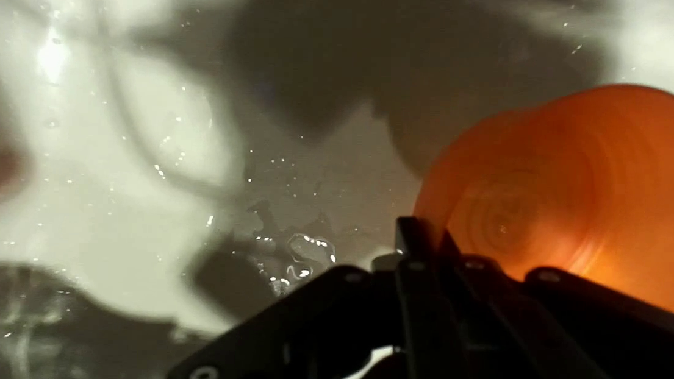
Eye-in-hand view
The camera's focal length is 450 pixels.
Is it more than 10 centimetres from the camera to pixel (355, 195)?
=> Yep
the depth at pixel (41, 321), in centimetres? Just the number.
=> 27.7
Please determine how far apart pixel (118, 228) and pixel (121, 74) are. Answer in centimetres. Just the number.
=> 9.0
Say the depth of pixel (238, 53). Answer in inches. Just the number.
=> 9.9
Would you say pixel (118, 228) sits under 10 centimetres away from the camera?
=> Nope
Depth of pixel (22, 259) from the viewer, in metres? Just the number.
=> 0.266
